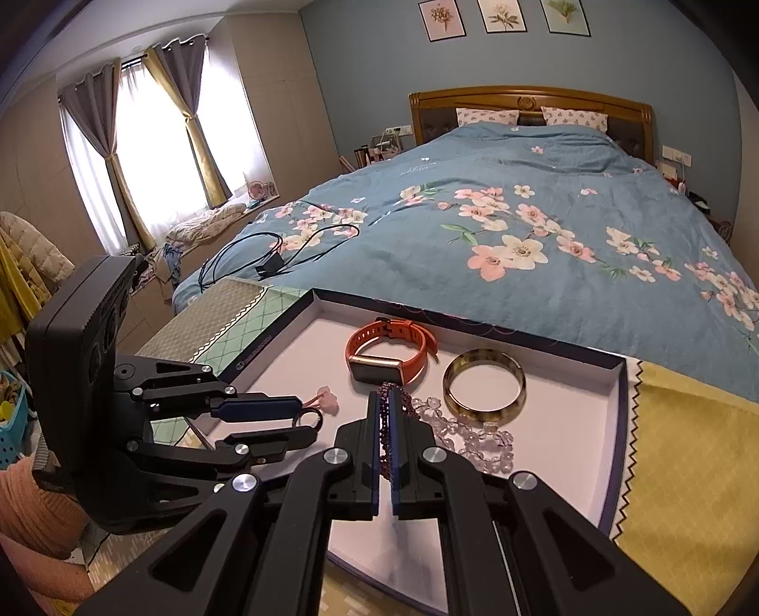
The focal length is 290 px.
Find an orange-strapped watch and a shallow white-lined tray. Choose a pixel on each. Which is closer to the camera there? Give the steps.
Orange-strapped watch: at (367, 368), depth: about 21.4 cm
Shallow white-lined tray: at (565, 433), depth: about 15.7 cm
Depths: 15.7 < 21.4
Closer to the camera: shallow white-lined tray
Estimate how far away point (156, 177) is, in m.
1.559
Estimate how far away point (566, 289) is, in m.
0.358
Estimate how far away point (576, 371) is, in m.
0.178
